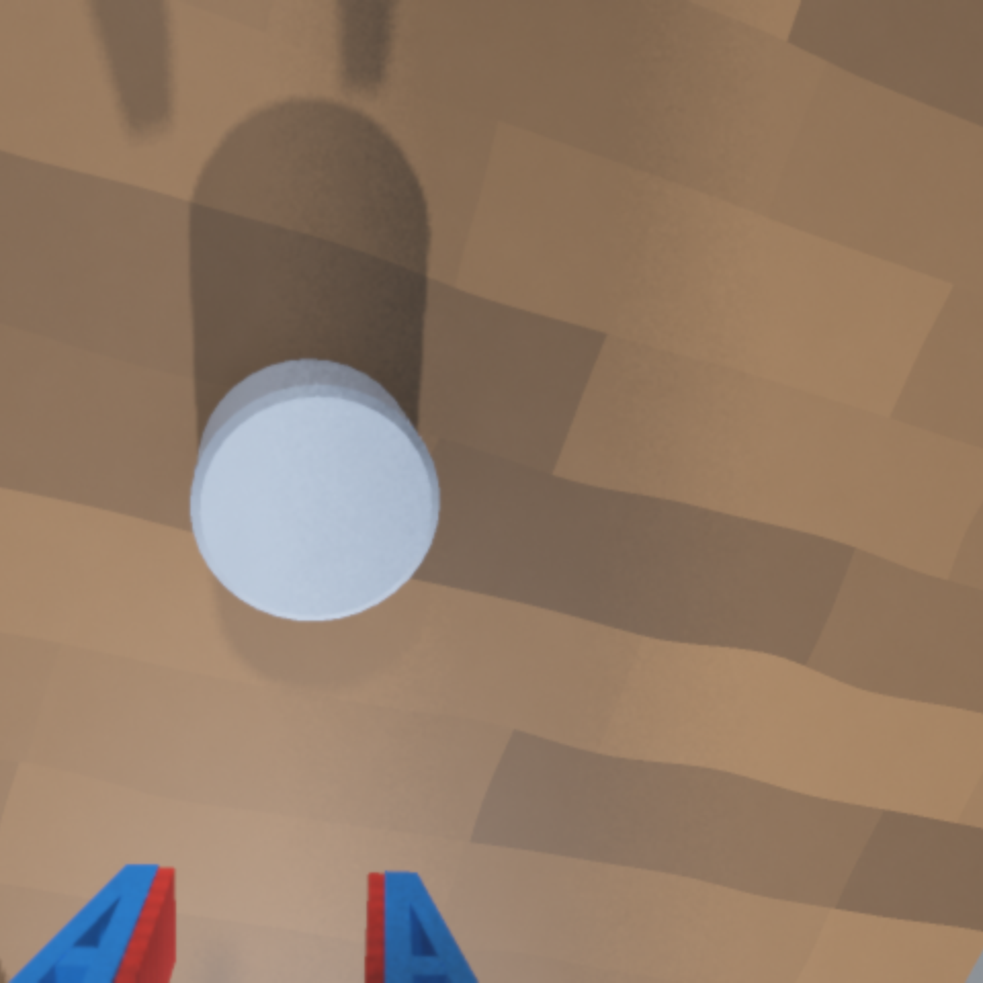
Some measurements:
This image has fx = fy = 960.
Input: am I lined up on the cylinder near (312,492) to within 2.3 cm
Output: No.
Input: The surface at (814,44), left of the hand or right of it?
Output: Right.
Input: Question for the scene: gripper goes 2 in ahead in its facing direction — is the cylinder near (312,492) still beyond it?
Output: No.
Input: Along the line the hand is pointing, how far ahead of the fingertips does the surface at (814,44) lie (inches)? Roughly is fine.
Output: 2 in.
